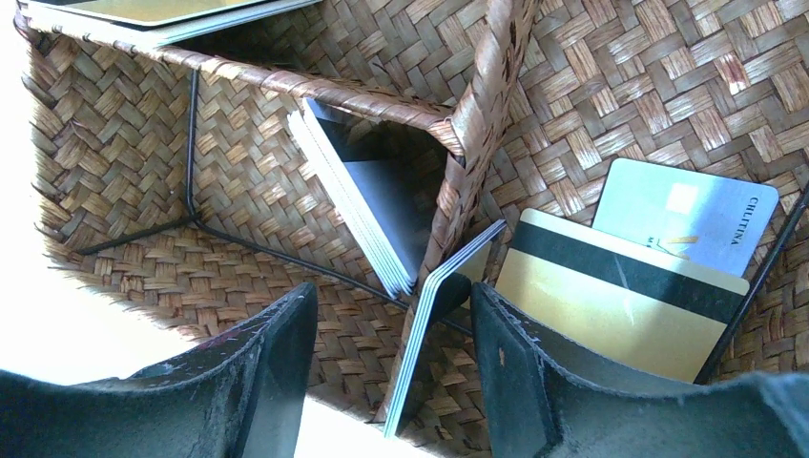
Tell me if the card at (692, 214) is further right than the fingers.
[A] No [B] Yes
[B] Yes
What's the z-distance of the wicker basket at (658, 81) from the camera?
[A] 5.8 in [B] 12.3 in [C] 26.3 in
[A] 5.8 in
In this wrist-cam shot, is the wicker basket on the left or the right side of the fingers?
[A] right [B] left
[A] right
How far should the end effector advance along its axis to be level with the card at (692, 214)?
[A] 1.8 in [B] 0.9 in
[B] 0.9 in
